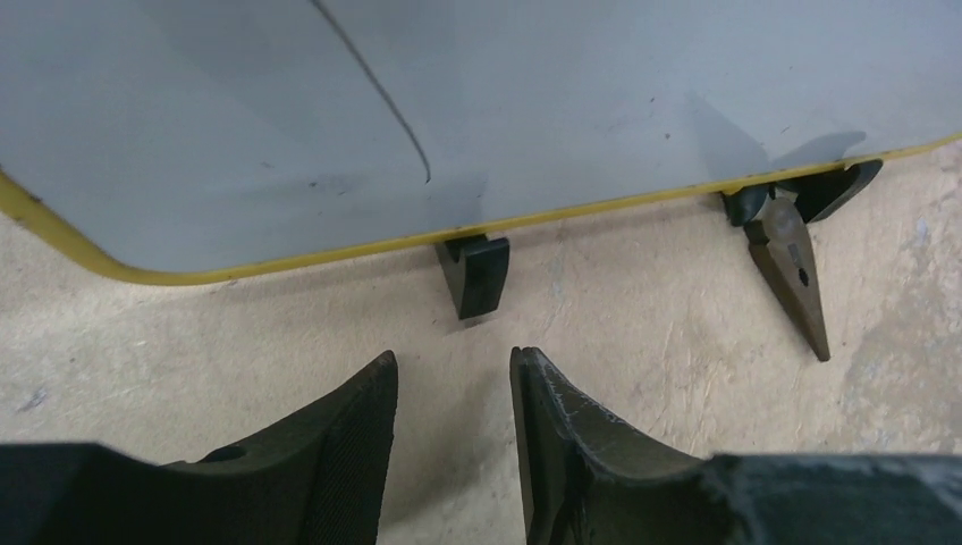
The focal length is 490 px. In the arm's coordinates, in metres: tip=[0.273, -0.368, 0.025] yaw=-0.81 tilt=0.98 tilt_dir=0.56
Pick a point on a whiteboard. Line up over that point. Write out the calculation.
Whiteboard: at (225, 142)
Spot straight below the gripper: (454, 355)
Offset right in the image ≈ -0.056 m
Offset up in the image ≈ 0.040 m
Image right, in the arm's axes = (cos(yaw), sin(yaw)) = (cos(-0.81), sin(-0.81)) = (0.689, -0.724)
Image up, in the arm's axes = (-sin(yaw), cos(yaw)) = (0.724, 0.689)
Move = offset right × image right + offset up × image up = -0.056 × (0.689, -0.724) + 0.040 × (0.724, 0.689) = (-0.010, 0.068) m
Target = tip + move = (0.273, -0.368) + (-0.010, 0.068) = (0.263, -0.300) m
Length of the move = √((-0.010)² + 0.068²) = 0.069 m
Lined up before the move (within 0.02 m)? 0.069 ≥ 0.02, so no
